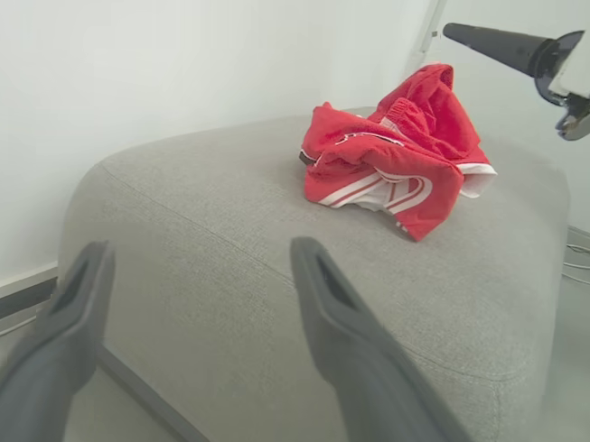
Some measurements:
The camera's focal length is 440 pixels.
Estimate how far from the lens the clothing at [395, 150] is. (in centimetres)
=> Measured from the camera, the clothing at [395, 150] is 46.5 cm away.
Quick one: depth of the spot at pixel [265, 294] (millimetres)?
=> The spot at pixel [265, 294] is at a depth of 418 mm.
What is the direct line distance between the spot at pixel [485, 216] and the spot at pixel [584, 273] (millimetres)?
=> The estimated distance from the spot at pixel [584, 273] to the spot at pixel [485, 216] is 1073 mm.
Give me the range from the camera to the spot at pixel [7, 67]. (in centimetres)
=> In camera coordinates, the spot at pixel [7, 67] has a depth of 52.1 cm.
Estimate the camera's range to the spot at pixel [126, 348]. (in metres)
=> Relative to the camera, the spot at pixel [126, 348] sits at a depth of 0.519 m.
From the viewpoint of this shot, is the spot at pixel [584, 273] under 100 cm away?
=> no
